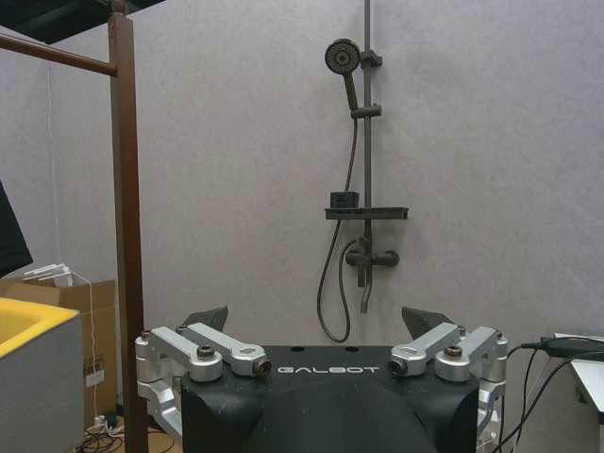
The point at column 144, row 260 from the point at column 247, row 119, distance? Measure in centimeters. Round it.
91
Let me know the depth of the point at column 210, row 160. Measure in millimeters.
1705
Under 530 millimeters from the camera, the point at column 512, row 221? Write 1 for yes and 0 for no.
0
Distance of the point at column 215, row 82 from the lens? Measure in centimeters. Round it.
168
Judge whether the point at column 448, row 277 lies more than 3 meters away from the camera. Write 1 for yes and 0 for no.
0
